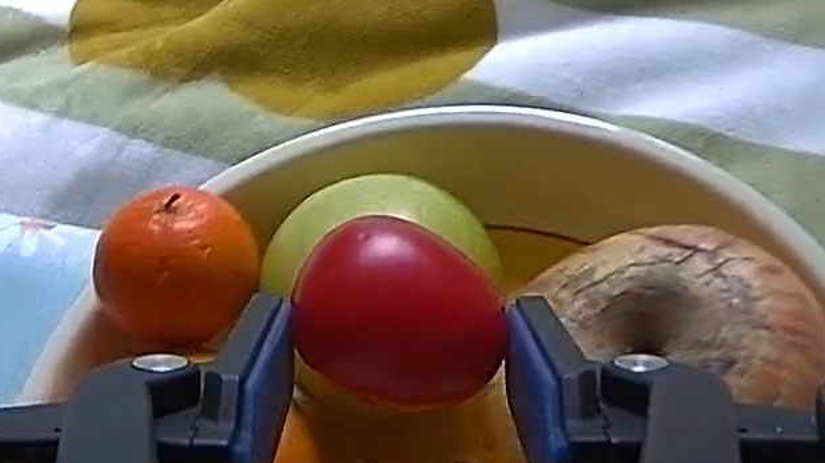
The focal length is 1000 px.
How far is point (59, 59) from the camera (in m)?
0.574
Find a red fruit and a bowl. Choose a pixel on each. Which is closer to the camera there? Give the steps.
Red fruit: pixel (395, 320), depth: about 13.6 cm
Bowl: pixel (552, 182), depth: about 24.5 cm
Comparison: 13.6 < 24.5
Closer: red fruit
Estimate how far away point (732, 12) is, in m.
0.539
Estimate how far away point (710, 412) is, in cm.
8.6
